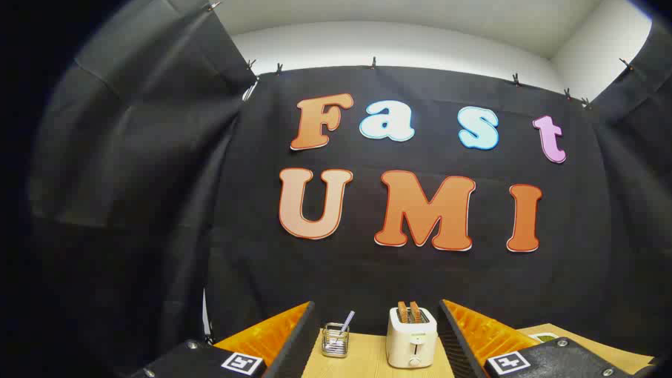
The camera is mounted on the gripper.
**Question:** From this vantage point, how far off is the small holder at (x=335, y=340)? No need to be exact. Spell it out.
**Answer:** fifty-one centimetres

**Question:** how far away is the spot at (x=421, y=358) from the camera in this shot
No need to be exact. Spell it out.
**Answer:** forty centimetres

**Question:** How far into the scene is the spot at (x=385, y=24), counting from the camera? No need to be exact. Spell it out.
**Answer:** one hundred seventy centimetres

**Question:** So how far is the small holder at (x=335, y=340) from the spot at (x=385, y=24)? No need to be exact. Spell it out.
**Answer:** two hundred fifty-one centimetres

**Question:** Determine the distance from the spot at (x=421, y=358) to the spot at (x=270, y=158). No need to be exact. Spell it out.
**Answer:** ninety-four centimetres

**Question:** From where this photo was taken, how far away is the spot at (x=270, y=158)? No need to be exact. Spell it out.
**Answer:** ninety-seven centimetres

